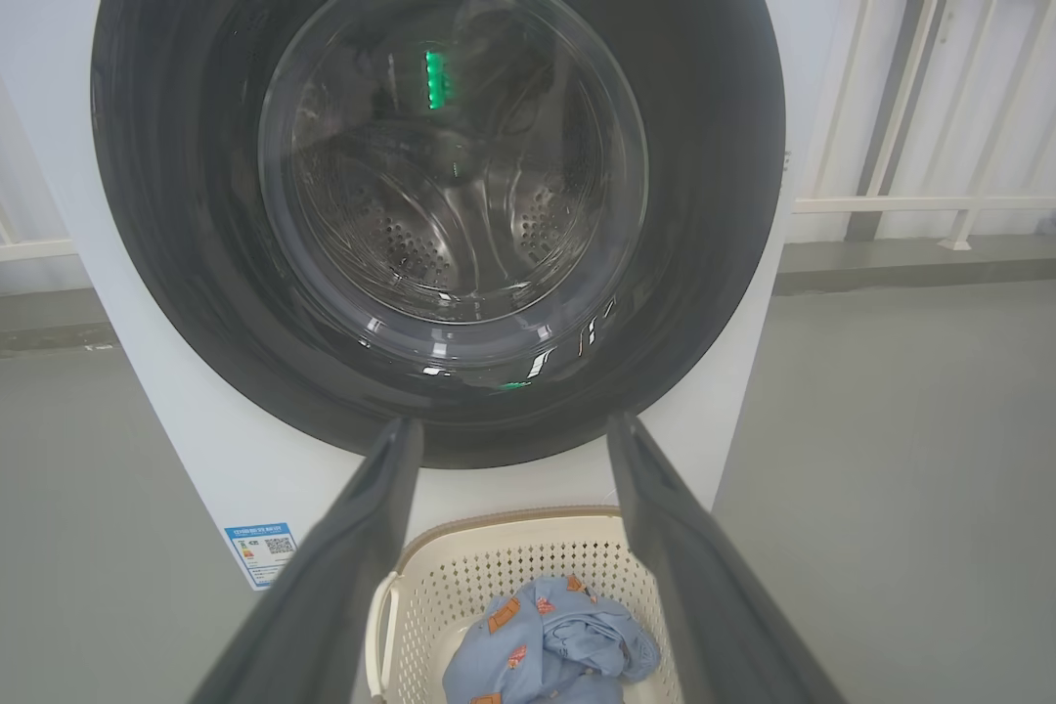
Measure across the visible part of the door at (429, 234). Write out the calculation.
Real span ≈ 45.2 cm
Edge pixels: (120, 234), (767, 234)
Span in the image = 767 - 120 = 647 px
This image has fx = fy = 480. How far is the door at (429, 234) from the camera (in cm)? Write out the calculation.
Distance = focal length × real span / span in the image = 480 × 45.2 / 647 = 33.5 cm
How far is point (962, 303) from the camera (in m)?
1.17
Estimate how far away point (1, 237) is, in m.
1.00
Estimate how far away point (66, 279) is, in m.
1.17
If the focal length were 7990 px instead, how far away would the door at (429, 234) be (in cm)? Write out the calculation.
Distance = focal length × real span / span in the image = 7990 × 45.2 / 647 = 558.2 cm
